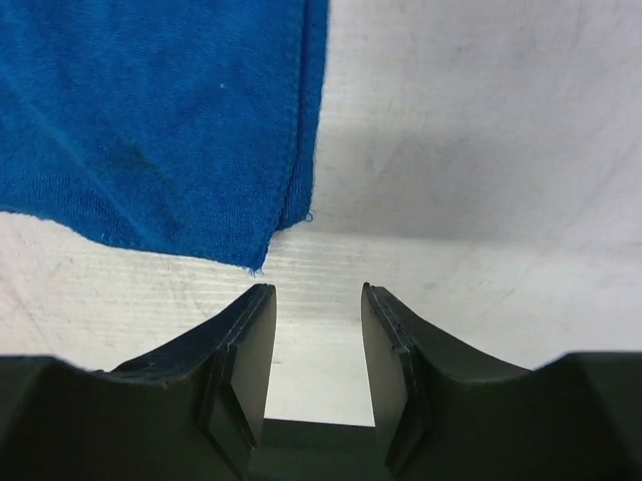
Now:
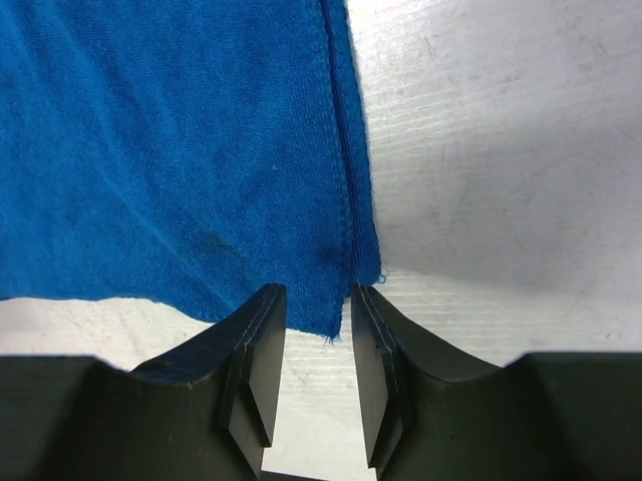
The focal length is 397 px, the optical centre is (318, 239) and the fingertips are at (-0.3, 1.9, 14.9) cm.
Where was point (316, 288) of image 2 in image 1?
[242, 220]
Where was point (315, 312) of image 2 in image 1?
[238, 244]
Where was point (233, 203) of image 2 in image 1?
[165, 117]
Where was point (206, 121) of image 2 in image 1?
[149, 15]
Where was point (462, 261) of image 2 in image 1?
[384, 208]
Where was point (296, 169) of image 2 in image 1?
[246, 93]
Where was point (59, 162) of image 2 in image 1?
out of view
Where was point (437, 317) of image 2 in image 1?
[351, 258]
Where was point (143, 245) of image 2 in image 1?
[35, 148]
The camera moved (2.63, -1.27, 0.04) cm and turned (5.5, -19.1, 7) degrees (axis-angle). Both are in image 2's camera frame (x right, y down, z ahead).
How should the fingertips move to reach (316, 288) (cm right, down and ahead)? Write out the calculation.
In image 1: (242, 220)
Lens distortion: small
Corrected for the turn = (242, 220) rotated by (-5.5, 19.1, -7) degrees = (376, 260)
Parallax in x = 376 - 316 = 60 px
Pixels from centre = 376 - 318 = 58 px
Depth = (focal length * move right - pixels from centre * move ahead) / parallax = (397 * 2.63 - 58 * 0.04) / 60 = (1044.11 - 2.32) / 60 = 1041.79 / 60 = 17.4 cm
Right of the camera = (x - centre x) * depth / focal length = (316 - 318) * 17.4 / 397 = -0.1 cm
Down from the camera = (y - centre y) * depth / focal length = (288 - 239) * 17.4 / 397 = 2.1 cm
Offset = (right, down, depth) - fingertips = (-0.1, 2.1, 17.4) - (-0.3, 1.9, 14.9) = (0.2, 0.2, 2.5) cm
If I closed now, would that point be between the fingertips? no
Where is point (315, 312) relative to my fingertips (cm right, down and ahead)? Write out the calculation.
In image 1: (238, 244)
Lens distortion: small
Corrected for the turn = (238, 244) rotated by (-5.5, 19.1, -7) degrees = (375, 284)
Parallax in x = 375 - 315 = 60 px
Pixels from centre = 375 - 318 = 57 px
Depth = (focal length * move right - pixels from centre * move ahead) / parallax = (397 * 2.63 - 57 * 0.04) / 60 = (1044.11 - 2.28) / 60 = 1041.83 / 60 = 17.4 cm
Right of the camera = (x - centre x) * depth / focal length = (315 - 318) * 17.4 / 397 = -0.1 cm
Down from the camera = (y - centre y) * depth / focal length = (312 - 239) * 17.4 / 397 = 3.2 cm
Offset = (right, down, depth) - fingertips = (-0.1, 3.2, 17.4) - (-0.3, 1.9, 14.9) = (0.2, 1.3, 2.5) cm
If I closed now, would that point be between the fingertips? no
